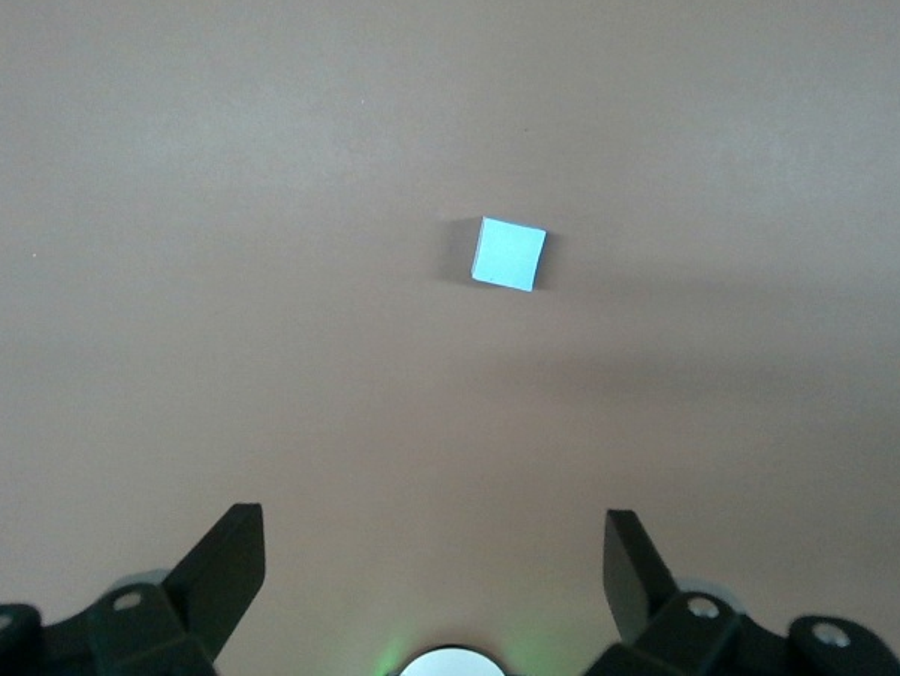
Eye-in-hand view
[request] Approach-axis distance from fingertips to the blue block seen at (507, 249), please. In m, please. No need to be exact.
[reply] 0.40 m
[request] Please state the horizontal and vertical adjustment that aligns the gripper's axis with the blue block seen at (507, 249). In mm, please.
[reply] 44 mm right, 99 mm up
